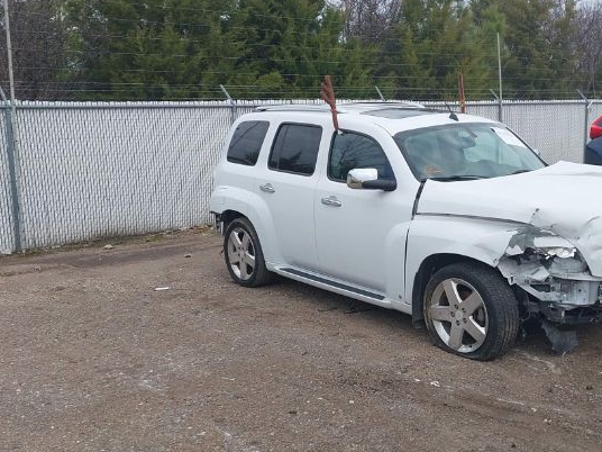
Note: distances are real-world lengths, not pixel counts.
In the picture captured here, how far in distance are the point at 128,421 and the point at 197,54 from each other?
11335mm

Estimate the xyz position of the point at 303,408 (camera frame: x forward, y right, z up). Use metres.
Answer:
(5.24, 0.02, -1.13)

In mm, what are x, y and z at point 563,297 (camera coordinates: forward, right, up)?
(5557, 1747, -475)

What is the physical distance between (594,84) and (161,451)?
26.0 m

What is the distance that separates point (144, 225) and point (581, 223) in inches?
324

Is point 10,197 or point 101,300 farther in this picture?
point 10,197

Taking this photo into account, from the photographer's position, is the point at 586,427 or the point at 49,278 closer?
the point at 586,427

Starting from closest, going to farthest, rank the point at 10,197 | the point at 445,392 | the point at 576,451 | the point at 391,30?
the point at 576,451
the point at 445,392
the point at 10,197
the point at 391,30

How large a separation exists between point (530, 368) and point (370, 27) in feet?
59.0

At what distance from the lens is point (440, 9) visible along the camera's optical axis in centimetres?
2110

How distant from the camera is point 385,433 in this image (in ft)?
15.8

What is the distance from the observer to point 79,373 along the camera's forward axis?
615 cm

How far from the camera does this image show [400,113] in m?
7.44

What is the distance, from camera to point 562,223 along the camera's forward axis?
18.1ft

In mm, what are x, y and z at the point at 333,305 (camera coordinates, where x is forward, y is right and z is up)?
(7665, 290, -715)

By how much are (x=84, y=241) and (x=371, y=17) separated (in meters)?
13.8

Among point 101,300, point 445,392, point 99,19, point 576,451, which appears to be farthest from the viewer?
point 99,19

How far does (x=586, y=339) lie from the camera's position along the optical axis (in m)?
6.34

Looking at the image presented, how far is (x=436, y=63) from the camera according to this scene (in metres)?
19.6

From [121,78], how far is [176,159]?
3.48 metres

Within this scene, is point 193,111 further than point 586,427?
Yes

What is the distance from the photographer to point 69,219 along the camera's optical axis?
11.9 m

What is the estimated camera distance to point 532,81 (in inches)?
954
